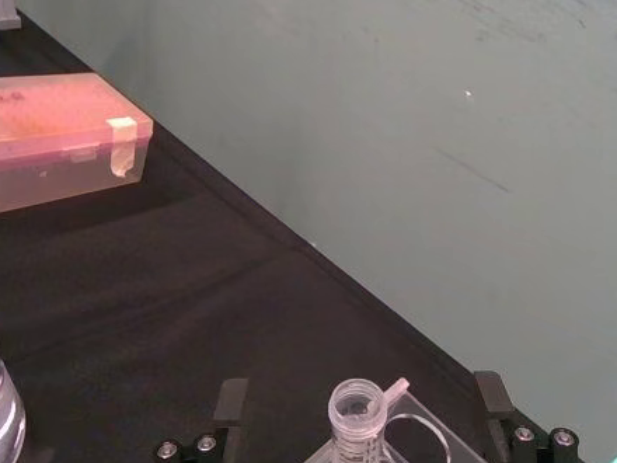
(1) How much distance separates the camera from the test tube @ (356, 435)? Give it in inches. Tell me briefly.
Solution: 6.7 inches.
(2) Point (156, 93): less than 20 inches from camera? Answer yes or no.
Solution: no
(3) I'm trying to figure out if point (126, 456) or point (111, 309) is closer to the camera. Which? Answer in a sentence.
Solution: The closer one is point (126, 456).
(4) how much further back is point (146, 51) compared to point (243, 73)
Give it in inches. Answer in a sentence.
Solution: It's 5.6 inches deeper.
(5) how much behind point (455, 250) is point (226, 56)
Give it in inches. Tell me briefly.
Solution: Just about 6.3 inches.
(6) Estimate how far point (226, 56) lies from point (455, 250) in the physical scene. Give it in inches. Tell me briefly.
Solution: Somewhere around 19.7 inches.
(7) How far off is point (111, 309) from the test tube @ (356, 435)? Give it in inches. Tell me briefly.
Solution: Around 8.3 inches, point to point.
